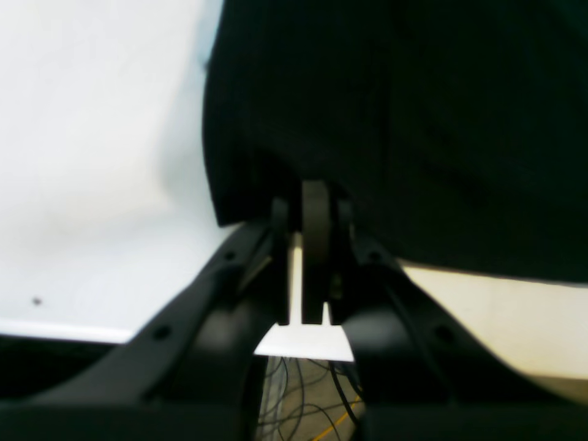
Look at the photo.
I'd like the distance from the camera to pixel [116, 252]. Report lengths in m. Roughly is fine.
Pixel [116, 252] appears at a camera distance of 0.11m.
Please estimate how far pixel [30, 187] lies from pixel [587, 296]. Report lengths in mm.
In the real scene, pixel [30, 187] and pixel [587, 296] are separated by 279mm, point to point.
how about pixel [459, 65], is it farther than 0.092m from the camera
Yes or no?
yes
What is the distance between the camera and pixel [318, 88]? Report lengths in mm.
From where the picture was taken, pixel [318, 88] is about 139mm away.
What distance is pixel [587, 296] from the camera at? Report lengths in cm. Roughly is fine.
Pixel [587, 296] sits 19cm from the camera.
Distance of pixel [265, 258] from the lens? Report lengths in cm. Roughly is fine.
From where the picture was taken, pixel [265, 258] is about 9cm away.
